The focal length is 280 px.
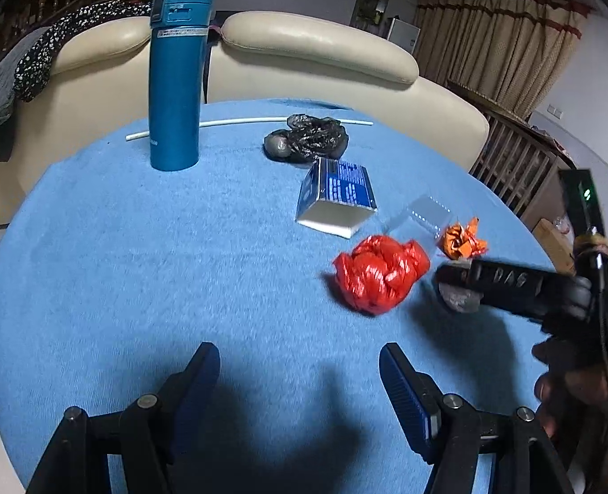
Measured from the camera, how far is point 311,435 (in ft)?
0.43

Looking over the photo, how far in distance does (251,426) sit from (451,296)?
7.71 inches

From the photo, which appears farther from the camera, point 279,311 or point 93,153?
point 93,153

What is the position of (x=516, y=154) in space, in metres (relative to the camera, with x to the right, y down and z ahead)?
(1.659, -0.777, 1.579)

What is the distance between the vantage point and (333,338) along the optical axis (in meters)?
0.18

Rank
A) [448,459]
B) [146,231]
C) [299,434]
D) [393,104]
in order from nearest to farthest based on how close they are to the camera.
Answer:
1. [448,459]
2. [299,434]
3. [146,231]
4. [393,104]

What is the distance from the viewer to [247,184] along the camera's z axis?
0.31 m

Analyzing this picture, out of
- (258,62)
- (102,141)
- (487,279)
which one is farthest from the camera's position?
(258,62)

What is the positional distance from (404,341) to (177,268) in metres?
0.18

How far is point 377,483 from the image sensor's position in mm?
110

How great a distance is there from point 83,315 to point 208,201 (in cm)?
16.6

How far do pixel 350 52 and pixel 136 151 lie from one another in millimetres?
557

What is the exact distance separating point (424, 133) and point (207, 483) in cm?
91.2

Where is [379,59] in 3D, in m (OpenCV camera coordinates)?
(0.197, -0.496, 0.575)

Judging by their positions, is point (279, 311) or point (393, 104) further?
point (393, 104)

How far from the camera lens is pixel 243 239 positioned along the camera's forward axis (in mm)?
237

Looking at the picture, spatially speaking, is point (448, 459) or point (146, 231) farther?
point (146, 231)

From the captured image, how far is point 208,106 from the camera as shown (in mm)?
516

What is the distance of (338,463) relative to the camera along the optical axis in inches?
4.69

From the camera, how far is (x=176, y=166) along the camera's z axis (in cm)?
30.2

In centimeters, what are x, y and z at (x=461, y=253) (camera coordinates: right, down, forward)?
(18.1, 0.3, 27.9)

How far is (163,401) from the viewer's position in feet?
0.20

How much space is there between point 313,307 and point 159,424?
0.15 meters
